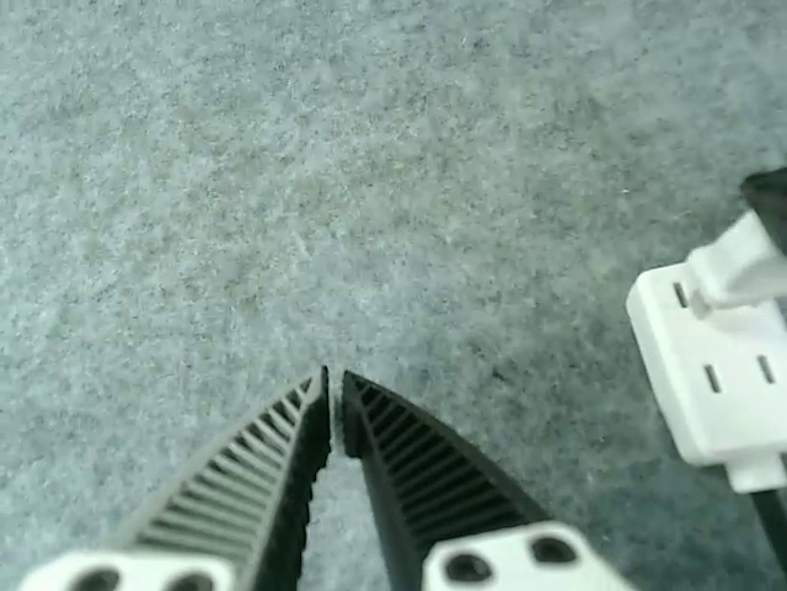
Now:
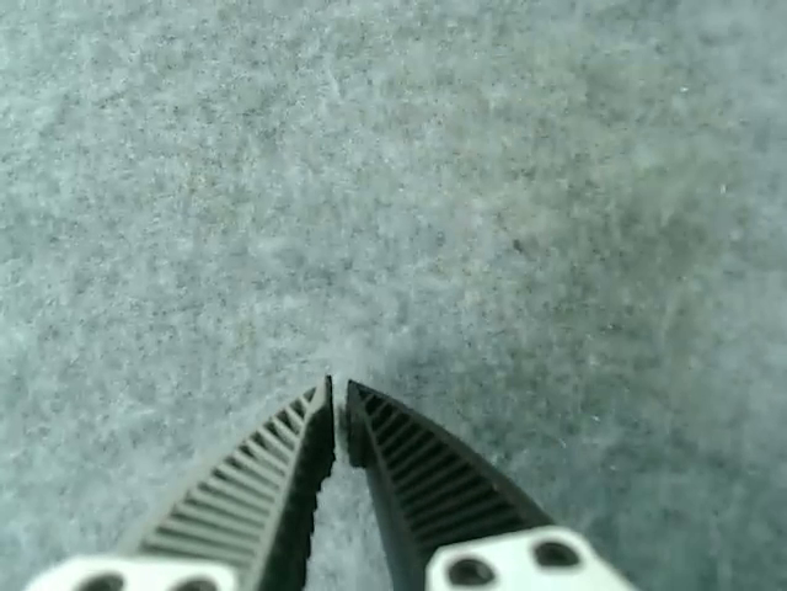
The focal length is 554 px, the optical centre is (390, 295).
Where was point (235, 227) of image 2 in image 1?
[235, 396]
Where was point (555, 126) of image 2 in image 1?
[511, 248]
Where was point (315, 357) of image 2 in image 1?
[326, 514]
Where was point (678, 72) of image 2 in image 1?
[616, 176]
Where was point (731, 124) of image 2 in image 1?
[676, 217]
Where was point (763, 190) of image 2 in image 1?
hidden
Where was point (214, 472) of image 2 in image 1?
on the gripper
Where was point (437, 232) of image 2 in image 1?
[420, 369]
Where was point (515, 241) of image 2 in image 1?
[494, 366]
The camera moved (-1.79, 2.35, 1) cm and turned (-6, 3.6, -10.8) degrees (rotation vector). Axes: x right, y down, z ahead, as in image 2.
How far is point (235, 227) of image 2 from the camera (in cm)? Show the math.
Same point in image 1: (235, 396)
Lens distortion: small
With the camera's turn undone = (235, 396) rotated by (6, -3.6, 10.8) degrees = (188, 304)
Shift in y = 304 - 227 = 77 px
Pixels from centre = 304 - 295 = 9 px
Depth = (focal length × move down - pixels from centre × move ahead) / shift = (554 × 2.35 - 9 × 1) / 77 = (1301.9 - 9) / 77 = 1292.9 / 77 = 16.8 cm
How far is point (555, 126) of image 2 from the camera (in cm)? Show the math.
Same point in image 1: (511, 248)
Lens distortion: small
With the camera's turn undone = (511, 248) rotated by (6, -3.6, 10.8) degrees = (488, 211)
Shift in y = 211 - 126 = 85 px
Pixels from centre = 211 - 295 = -84 px
Depth = (focal length × move down - pixels from centre × move ahead) / shift = (554 × 2.35 - (-84) × 1) / 85 = (1301.9 - (-84)) / 85 = 1385.9 / 85 = 16.3 cm
